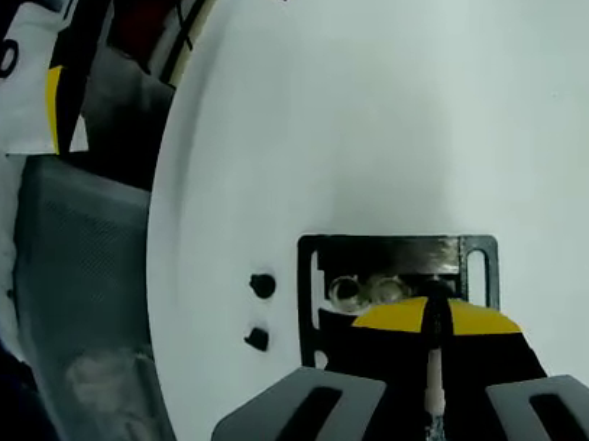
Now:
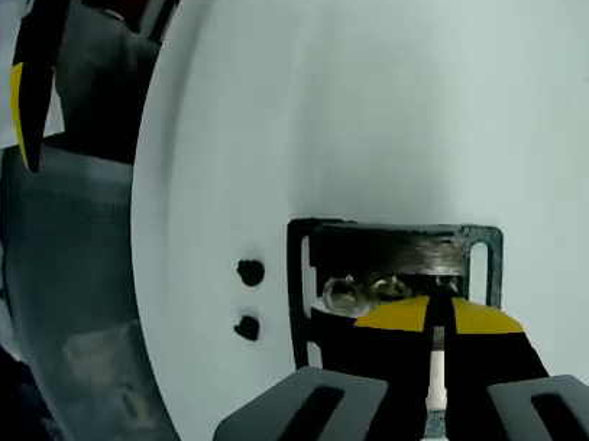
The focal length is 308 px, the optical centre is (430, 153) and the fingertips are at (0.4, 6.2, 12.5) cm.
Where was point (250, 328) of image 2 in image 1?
[259, 339]
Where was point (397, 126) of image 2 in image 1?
[394, 147]
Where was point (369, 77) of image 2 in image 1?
[366, 104]
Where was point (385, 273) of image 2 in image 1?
[388, 274]
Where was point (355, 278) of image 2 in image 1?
[360, 278]
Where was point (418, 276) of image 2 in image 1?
[419, 275]
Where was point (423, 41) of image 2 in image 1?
[413, 69]
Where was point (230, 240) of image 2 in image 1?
[243, 258]
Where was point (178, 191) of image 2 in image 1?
[192, 214]
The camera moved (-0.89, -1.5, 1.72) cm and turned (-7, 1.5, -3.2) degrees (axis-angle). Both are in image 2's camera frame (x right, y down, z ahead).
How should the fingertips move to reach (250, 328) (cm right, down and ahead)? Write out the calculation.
Same point in image 1: (259, 339)
Lens distortion: noticeable, but triangulation still works here
Corrected for the turn = (259, 339) rotated by (7, -1.5, 3.2) degrees = (250, 284)
Parallax in y = 284 - 328 = -44 px
Pixels from centre = 284 - 153 = 131 px
Depth = (focal length * move down - pixels from centre * move ahead) / parallax = (308 * (-1.5) - 131 * 1.72) / (-44) = (-462 - 225.32) / (-44) = -687.32 / (-44) = 15.6 cm
Right of the camera ~ -12.1 cm
Down from the camera ~ 11.7 cm
From the fingertips = (right, down, depth) - fingertips = (-12.1, 11.7, 15.6) - (0.4, 6.2, 12.5) = (-12.5, 5.5, 3.1) cm
Would closing now pinch that exact spot? no
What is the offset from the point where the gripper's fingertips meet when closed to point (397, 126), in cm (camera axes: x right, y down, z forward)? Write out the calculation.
Same point in image 1: (394, 147)
Lens distortion: small
Corrected for the turn = (394, 147) rotated by (7, -1.5, 3.2) degrees = (387, 107)
Parallax in y = 107 - 126 = -19 px
Pixels from centre = 107 - 153 = -46 px
Depth = (focal length * move down - pixels from centre * move ahead) / parallax = (308 * (-1.5) - (-46) * 1.72) / (-19) = (-462 - (-79.12)) / (-19) = -382.88 / (-19) = 20.2 cm
Right of the camera = (x - centre x) * depth / focal length = (397 - 430) * 20.2 / 308 = -2.2 cm
Down from the camera = (y - centre y) * depth / focal length = (126 - 153) * 20.2 / 308 = -1.8 cm
From the fingertips = (right, down, depth) - fingertips = (-2.2, -1.8, 20.2) - (0.4, 6.2, 12.5) = (-2.6, -8.0, 7.7) cm
Would closing now pinch that exact spot? no
